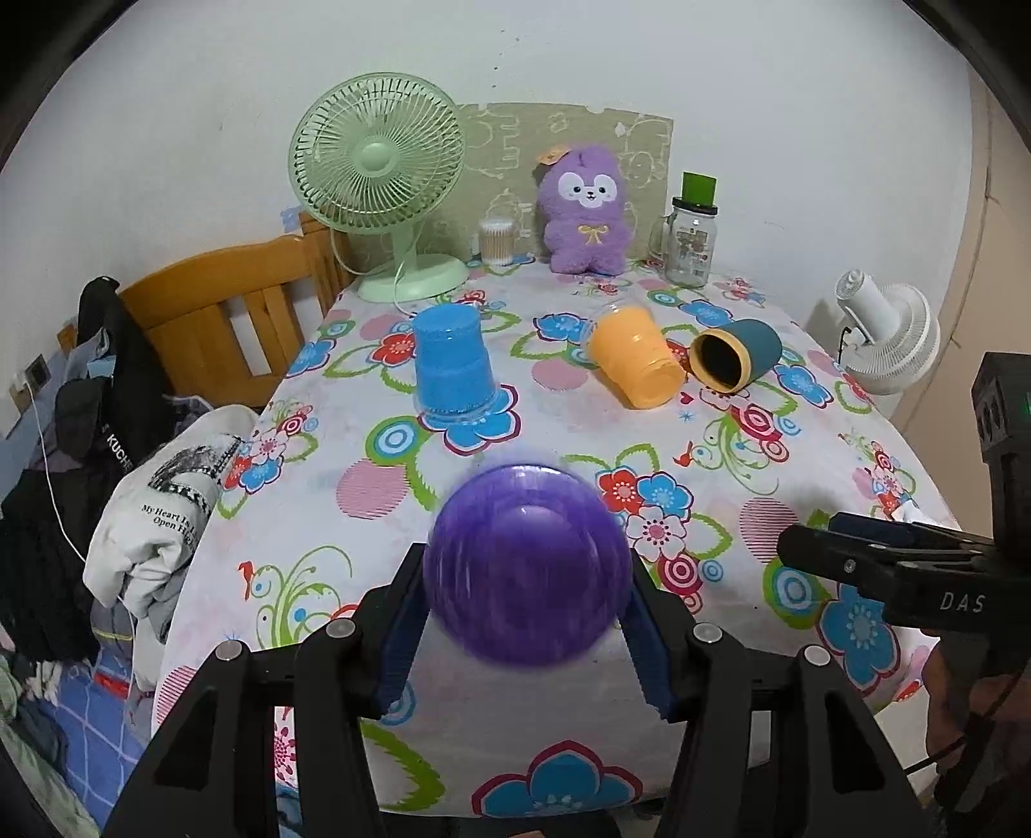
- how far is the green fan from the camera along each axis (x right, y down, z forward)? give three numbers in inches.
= (-6.2, -13.1, 13.0)
